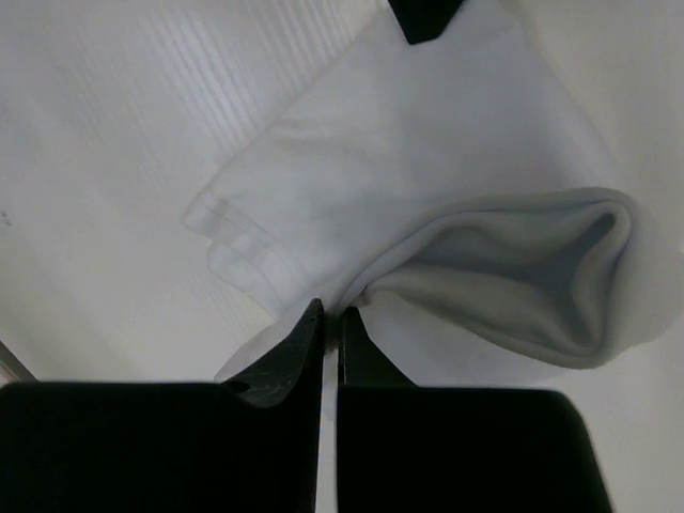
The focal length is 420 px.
Checking: how far is the spot at pixel (x=175, y=375) from my camera right now? Roughly is fine. Say it as you would aloud. twenty-nine centimetres
What's the distance from my viewpoint to the spot at pixel (x=374, y=183)? Roughly is fine. Say it as you would aloud. nineteen centimetres
From the spot at pixel (x=189, y=345), how far is the spot at pixel (x=374, y=183)? Roughly is fine. Say it as you would aloud. seventeen centimetres
Estimate the distance from the camera to the spot at pixel (x=601, y=432). Roughly is fine. Say it as you would aloud. twenty-six centimetres
Which is closer to where the photo was taken from, the spot at pixel (x=189, y=345) or the spot at pixel (x=359, y=50)? the spot at pixel (x=359, y=50)
i need the depth for the spot at pixel (x=204, y=350)
Roughly is fine. Say it as you would aloud. twenty-seven centimetres
